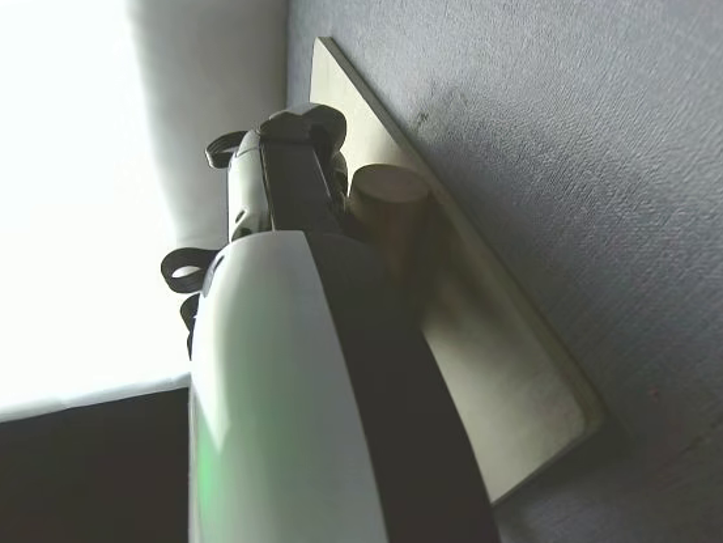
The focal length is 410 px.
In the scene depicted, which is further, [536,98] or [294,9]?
[294,9]

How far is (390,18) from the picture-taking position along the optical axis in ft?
0.55

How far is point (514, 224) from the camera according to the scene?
11.7 cm

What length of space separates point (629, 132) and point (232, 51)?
303 millimetres

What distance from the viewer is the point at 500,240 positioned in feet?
0.41

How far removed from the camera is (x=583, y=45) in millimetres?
89

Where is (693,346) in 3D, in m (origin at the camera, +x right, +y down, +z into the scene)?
(0.065, 0.014, 0.075)

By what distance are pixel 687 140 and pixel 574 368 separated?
5.7 centimetres

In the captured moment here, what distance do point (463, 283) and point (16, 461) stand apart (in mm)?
619

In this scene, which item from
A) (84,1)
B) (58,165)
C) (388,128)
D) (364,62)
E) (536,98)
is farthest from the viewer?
(58,165)

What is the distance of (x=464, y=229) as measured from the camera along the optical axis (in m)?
0.13

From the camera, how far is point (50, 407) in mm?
512

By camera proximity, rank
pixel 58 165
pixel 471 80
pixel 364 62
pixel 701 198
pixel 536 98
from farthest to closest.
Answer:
pixel 58 165 > pixel 364 62 > pixel 471 80 > pixel 536 98 > pixel 701 198

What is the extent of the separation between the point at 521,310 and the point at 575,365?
0.81 inches

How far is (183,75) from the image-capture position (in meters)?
0.31

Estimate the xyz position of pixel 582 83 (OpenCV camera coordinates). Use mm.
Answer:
(49, -42, 91)

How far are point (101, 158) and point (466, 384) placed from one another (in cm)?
34.1

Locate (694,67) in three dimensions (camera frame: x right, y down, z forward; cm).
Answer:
(5.8, -3.6, 6.9)

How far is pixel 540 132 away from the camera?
104mm

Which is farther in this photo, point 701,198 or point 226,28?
point 226,28

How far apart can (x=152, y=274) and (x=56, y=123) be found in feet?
0.52

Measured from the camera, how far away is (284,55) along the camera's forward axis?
320 millimetres

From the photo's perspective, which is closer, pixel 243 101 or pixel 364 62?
pixel 364 62
